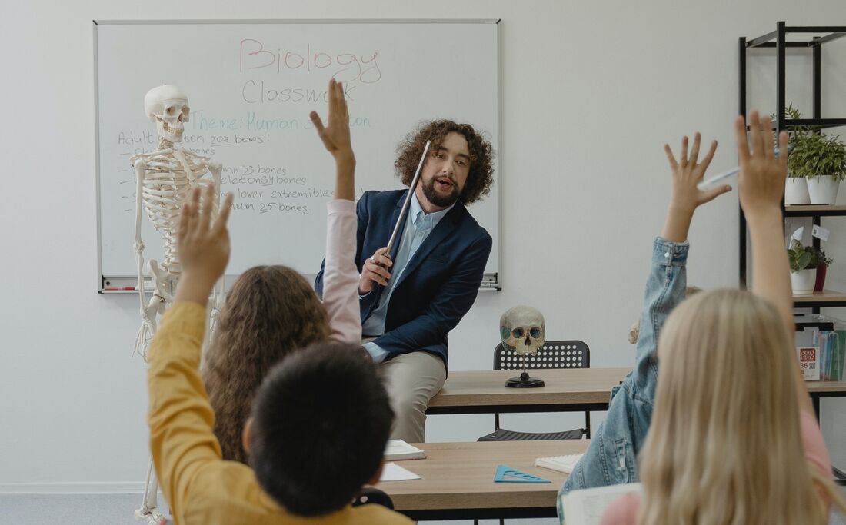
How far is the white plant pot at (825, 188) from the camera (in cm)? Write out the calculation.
Endpoints: (806, 181), (840, 181)
Actual span ≈ 16.1 cm
Span in the image = 840 - 806 = 34 px
Focal length ≈ 890 px
Depth = focal length × actual span / span in the image = 890 × 16.1 / 34 = 421.4 cm
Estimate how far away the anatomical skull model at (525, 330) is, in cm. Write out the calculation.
Endpoints: (522, 305), (522, 355)
Actual span ≈ 17.6 cm
Span in the image = 355 - 305 = 50 px
Depth = focal length × actual span / span in the image = 890 × 17.6 / 50 = 313.3 cm
